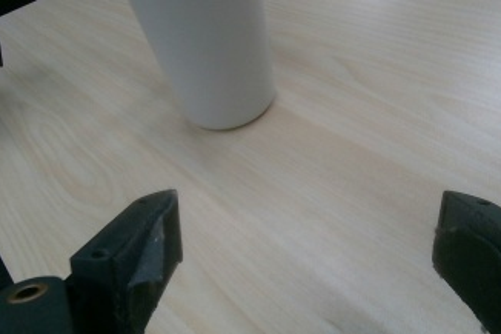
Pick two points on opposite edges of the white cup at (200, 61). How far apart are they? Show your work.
Actual span ≈ 6.7 cm
Endpoints: (161, 67), (268, 52)
Apparent span = √((268 − 161)² + (67 − 52)²) = 108 px
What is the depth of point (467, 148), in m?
0.191
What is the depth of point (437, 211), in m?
0.170
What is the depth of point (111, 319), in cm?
6.6
